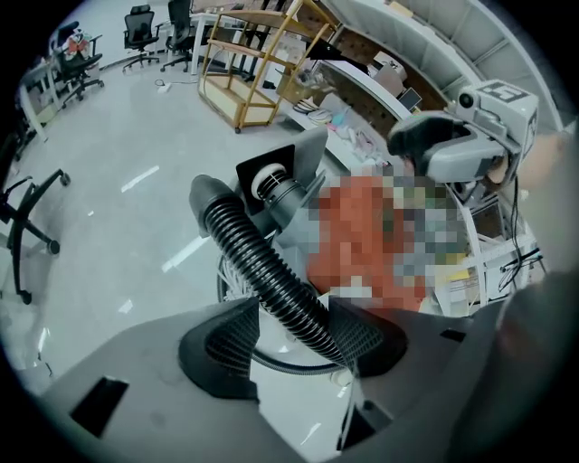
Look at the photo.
Okay, pixel x=186, y=308 versus pixel x=276, y=295: which one's closer to the camera?
Pixel x=276, y=295.
Need depth of pixel x=237, y=206 from the camera. Round it.
Around 5 inches.
Which is more close to camera, pixel x=347, y=148 or pixel x=260, y=277?
Pixel x=260, y=277.
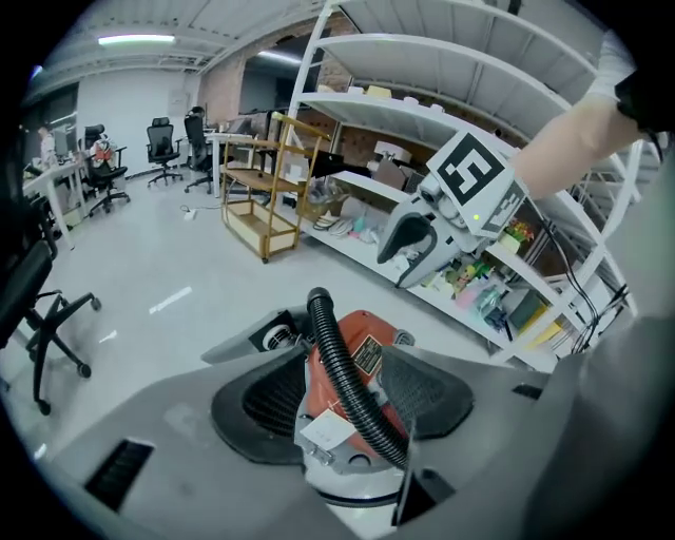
Okay, pixel x=300, y=326 versus pixel x=480, y=222: which one's closer to the camera?
Pixel x=480, y=222.
Need depth of pixel x=390, y=238 from the camera. Round it.
Around 9 inches.
Which is more close to camera, pixel x=262, y=180 or pixel x=217, y=181?
Pixel x=262, y=180.
